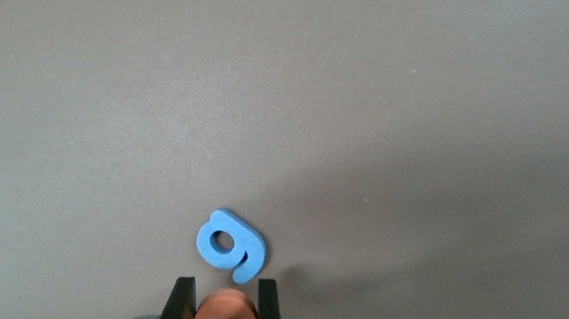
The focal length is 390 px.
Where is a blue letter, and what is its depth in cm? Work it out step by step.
Pixel: (229, 246)
Endpoints: (203, 225), (262, 269)
Span in pixels = sqrt((262 - 203)^2 + (269 - 225)^2) = 74 px
Real span ≈ 3.4 cm
Distance = focal length * real span / span in pixels = 390 * 3.4 / 74 = 17.9 cm
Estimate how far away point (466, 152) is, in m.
0.173
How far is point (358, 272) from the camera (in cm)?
18.0
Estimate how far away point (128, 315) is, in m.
0.194
